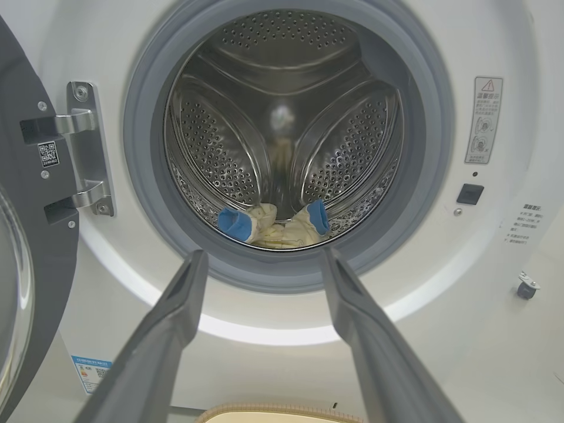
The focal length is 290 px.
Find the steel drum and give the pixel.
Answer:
[282,93]

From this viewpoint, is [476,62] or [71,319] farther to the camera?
[71,319]

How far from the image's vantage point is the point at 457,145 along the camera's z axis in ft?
0.941

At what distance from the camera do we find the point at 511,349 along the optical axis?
0.767 m

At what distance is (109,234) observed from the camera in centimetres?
32.3

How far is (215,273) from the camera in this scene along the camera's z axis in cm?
35.7

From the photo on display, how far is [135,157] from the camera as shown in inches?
11.52

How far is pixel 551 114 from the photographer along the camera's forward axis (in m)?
0.263

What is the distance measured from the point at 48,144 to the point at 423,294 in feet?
1.409

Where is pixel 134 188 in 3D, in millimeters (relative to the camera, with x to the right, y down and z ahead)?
(-163, -26, 306)

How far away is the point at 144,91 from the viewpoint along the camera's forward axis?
0.853 ft

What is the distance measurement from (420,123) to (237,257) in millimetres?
248

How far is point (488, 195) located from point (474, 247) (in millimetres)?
61

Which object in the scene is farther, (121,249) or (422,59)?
(121,249)

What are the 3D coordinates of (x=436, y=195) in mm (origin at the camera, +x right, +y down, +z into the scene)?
(165, -17, 319)

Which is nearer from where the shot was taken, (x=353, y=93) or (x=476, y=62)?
(x=476, y=62)

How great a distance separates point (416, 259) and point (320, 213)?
0.688ft

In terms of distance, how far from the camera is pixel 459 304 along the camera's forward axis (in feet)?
1.189
